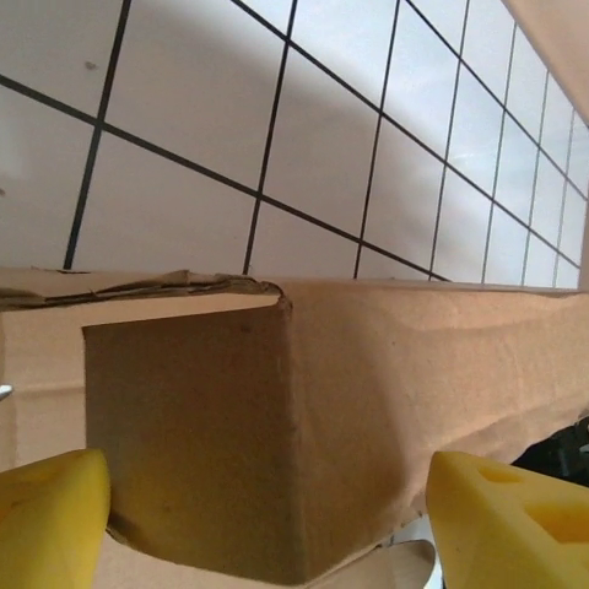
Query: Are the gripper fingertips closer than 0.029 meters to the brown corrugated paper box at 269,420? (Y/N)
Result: Y
